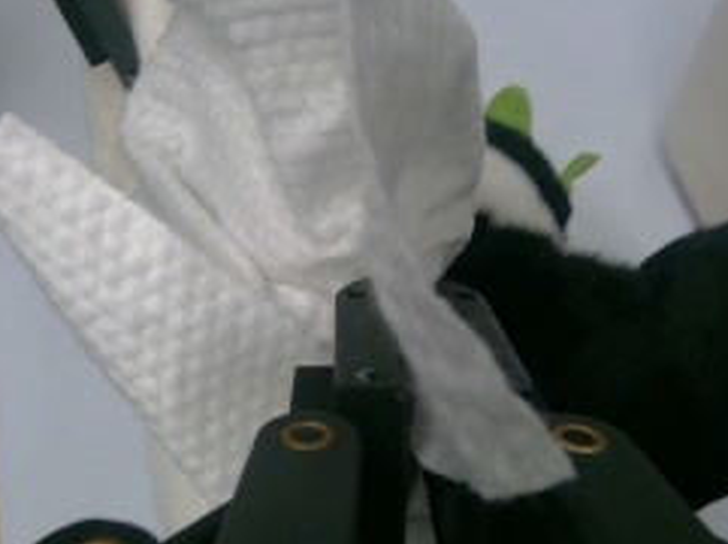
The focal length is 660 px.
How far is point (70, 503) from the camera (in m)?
0.249
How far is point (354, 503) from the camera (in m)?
0.063
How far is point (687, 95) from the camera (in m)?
0.257
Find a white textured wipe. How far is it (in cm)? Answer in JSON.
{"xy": [303, 134], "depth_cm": 11.3}
